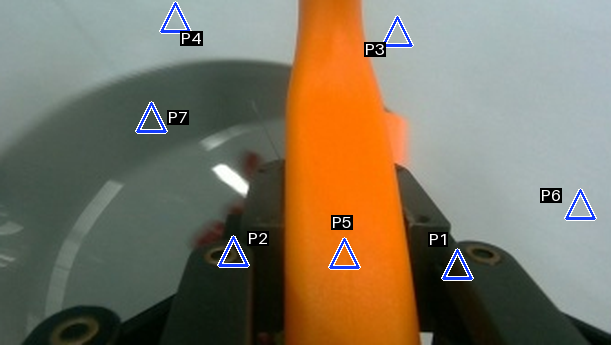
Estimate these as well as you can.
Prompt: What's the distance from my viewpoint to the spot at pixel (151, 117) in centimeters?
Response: 16.9

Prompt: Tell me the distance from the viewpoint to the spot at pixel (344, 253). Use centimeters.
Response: 7.3

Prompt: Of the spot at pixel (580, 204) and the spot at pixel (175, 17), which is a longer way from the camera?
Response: spot at pixel (175, 17)

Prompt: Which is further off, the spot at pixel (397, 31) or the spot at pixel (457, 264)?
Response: spot at pixel (397, 31)

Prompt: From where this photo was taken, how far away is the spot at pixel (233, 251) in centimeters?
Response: 7.4

